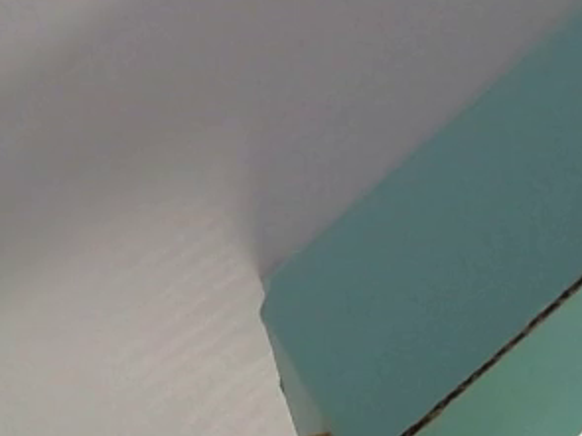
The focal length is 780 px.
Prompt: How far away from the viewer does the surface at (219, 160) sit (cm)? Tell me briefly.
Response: The surface at (219, 160) is at a depth of 21.4 cm.

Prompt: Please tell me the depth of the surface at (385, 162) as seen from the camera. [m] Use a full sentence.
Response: The range from the camera to the surface at (385, 162) is 0.216 m.

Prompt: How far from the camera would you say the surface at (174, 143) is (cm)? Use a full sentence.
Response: Along the camera's viewing axis, the surface at (174, 143) is 21.3 cm out.

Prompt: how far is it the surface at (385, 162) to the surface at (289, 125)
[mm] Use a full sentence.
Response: A straight line from the surface at (385, 162) to the surface at (289, 125) would be 29 mm long.

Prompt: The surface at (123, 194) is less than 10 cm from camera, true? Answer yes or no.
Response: no

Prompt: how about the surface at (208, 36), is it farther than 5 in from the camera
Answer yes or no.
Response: yes

